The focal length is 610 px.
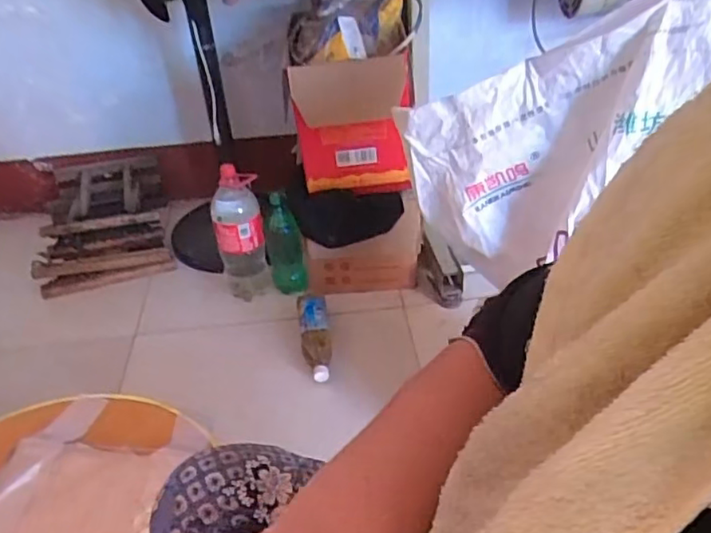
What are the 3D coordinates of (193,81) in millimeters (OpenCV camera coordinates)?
(-414, -473, 1564)

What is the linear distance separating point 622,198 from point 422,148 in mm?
581

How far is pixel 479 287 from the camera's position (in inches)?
59.16

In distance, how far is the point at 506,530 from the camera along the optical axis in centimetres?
22.1

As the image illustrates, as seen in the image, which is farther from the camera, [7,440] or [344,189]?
[344,189]

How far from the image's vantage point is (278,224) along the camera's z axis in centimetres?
139.1

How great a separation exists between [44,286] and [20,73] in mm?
570

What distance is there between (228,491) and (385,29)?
1.063 metres

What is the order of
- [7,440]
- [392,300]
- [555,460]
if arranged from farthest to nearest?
[392,300] → [7,440] → [555,460]

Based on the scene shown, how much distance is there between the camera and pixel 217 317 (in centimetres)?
137.7

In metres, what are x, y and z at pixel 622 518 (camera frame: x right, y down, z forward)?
(0.087, 0.082, 0.202)

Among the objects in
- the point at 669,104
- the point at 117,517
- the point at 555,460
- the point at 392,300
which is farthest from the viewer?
the point at 392,300

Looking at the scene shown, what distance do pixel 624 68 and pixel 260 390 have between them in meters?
0.870

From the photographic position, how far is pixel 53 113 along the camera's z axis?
169.2cm

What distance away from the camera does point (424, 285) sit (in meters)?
1.416

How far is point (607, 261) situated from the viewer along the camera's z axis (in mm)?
267

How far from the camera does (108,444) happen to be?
872 mm

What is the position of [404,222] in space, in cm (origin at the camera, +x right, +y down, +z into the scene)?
(10.6, -9.5, 130.9)

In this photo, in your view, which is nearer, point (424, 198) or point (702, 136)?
point (702, 136)

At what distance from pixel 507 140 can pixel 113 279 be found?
3.628ft

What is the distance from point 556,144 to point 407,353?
1.960ft

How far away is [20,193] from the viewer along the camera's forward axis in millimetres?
1758
